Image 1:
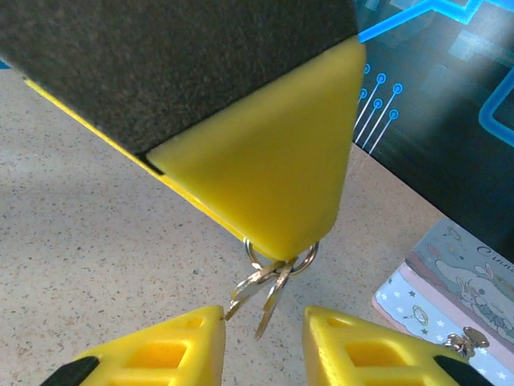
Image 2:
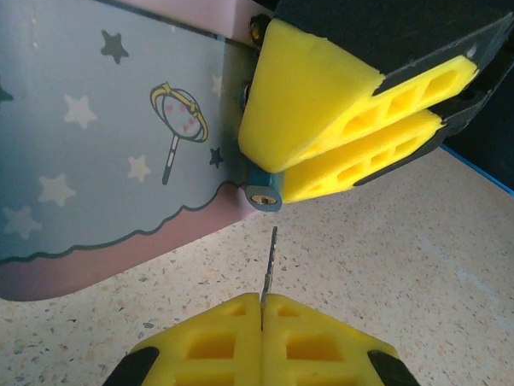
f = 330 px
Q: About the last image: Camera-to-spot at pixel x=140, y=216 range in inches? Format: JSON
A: {"answer_in": 3.1}
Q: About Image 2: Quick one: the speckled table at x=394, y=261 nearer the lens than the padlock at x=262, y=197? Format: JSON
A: {"answer": false}
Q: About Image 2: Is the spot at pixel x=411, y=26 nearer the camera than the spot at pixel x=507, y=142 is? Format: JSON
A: {"answer": true}
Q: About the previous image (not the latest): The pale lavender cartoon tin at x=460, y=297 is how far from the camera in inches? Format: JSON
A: {"answer_in": 11.6}
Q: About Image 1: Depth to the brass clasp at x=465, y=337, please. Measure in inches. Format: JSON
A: {"answer_in": 11.5}
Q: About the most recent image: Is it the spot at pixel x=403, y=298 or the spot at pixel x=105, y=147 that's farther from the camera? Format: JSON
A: {"answer": "spot at pixel x=403, y=298"}
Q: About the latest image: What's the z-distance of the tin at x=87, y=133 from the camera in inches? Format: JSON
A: {"answer_in": 2.5}
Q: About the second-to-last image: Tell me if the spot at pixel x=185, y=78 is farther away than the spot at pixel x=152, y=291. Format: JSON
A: {"answer": false}
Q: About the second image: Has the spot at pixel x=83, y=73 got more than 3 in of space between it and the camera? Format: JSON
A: {"answer": false}
